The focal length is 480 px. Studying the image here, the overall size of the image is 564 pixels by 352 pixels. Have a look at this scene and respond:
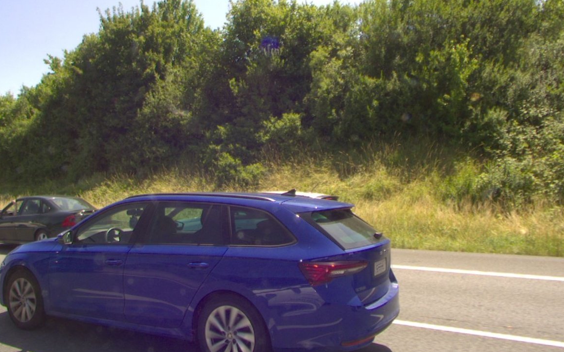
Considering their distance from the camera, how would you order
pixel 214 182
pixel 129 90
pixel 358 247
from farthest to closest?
pixel 129 90
pixel 214 182
pixel 358 247

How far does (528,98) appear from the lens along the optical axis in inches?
765

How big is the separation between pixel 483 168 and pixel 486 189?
7.79ft

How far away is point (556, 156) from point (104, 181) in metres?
20.4

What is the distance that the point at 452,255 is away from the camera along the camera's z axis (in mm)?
11381

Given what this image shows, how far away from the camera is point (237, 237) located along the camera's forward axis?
12.9ft

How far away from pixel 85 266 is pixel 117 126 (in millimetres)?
23838

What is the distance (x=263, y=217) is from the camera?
12.8 feet

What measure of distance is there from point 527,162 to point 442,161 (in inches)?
131

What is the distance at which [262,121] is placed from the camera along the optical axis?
2381 cm

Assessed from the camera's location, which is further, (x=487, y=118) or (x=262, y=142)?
(x=262, y=142)

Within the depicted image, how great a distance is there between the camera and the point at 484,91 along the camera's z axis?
20024 mm

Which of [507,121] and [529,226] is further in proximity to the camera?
[507,121]

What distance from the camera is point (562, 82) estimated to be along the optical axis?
20.0m

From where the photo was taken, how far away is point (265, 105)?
2517 cm

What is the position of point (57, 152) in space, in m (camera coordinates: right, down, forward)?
(-14.30, -1.46, 29.23)

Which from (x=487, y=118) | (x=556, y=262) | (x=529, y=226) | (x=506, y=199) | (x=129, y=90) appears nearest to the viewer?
(x=556, y=262)

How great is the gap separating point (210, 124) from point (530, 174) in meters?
15.9

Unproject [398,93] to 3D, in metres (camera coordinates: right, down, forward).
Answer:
(4.95, -3.42, 21.53)

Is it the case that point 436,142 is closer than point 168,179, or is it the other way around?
point 436,142

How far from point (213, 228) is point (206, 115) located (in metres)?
22.9

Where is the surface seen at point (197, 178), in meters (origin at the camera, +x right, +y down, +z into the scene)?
(-4.11, 0.13, 22.96)

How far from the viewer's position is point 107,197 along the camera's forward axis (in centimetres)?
2299
